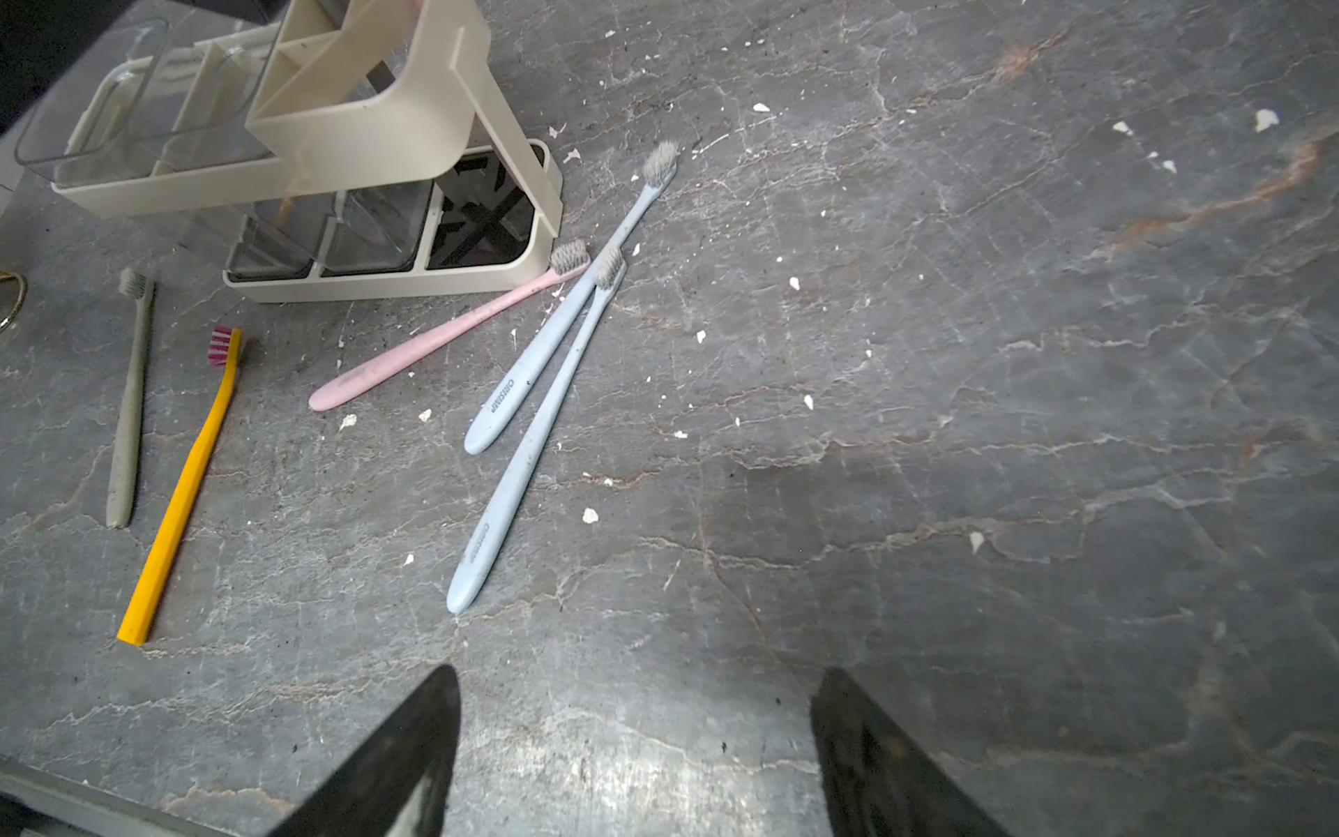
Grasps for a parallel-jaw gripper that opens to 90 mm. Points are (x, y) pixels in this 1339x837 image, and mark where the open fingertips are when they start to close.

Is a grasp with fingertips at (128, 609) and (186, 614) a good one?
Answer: No

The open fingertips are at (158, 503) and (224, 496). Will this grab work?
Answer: Yes

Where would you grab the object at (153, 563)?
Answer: [[173, 480], [222, 479]]

